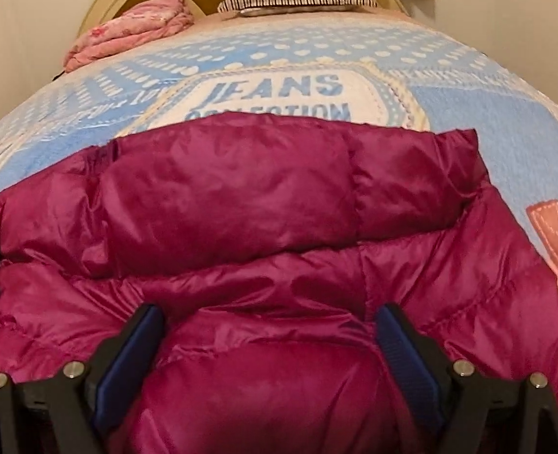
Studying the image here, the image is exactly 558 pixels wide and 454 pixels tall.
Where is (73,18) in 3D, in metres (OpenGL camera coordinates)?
(-1.194, 1.236, -1.123)

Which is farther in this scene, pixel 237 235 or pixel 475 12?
pixel 475 12

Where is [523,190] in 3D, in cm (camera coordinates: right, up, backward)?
(19.5, 2.9, -17.7)

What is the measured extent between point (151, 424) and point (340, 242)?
0.091 metres

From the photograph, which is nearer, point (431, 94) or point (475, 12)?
point (431, 94)

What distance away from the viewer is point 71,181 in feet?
0.392

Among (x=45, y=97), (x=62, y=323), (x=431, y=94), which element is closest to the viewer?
(x=62, y=323)

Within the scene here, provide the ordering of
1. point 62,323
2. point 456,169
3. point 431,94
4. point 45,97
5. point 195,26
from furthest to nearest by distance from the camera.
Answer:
point 195,26, point 45,97, point 431,94, point 456,169, point 62,323

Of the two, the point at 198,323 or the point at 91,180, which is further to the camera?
the point at 91,180

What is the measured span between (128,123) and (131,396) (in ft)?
1.103

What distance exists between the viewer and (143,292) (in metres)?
0.109

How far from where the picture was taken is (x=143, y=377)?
79 millimetres

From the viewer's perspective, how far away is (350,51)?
454 millimetres

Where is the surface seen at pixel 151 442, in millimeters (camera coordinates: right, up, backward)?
(-34, -60, -61)

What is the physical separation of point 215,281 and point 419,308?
7.8cm

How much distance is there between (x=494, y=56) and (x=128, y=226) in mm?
2075

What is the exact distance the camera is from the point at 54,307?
96mm

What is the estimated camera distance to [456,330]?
9.1cm

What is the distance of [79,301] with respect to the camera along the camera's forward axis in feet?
0.337

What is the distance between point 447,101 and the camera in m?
0.287

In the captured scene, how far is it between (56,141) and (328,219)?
0.411 metres

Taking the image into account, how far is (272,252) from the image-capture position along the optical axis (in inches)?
4.49

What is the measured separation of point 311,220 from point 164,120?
0.260m
